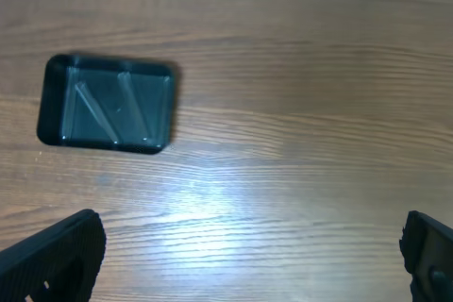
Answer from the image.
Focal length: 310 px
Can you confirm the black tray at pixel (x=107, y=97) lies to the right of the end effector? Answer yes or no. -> No
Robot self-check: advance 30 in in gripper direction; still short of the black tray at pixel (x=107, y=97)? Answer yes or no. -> No
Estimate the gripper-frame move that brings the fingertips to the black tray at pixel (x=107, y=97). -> Left by 8.9 in; down by 3.9 in; forward by 14.3 in
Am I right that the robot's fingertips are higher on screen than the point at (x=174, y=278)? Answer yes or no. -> Yes
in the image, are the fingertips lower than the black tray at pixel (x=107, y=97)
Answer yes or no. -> Yes
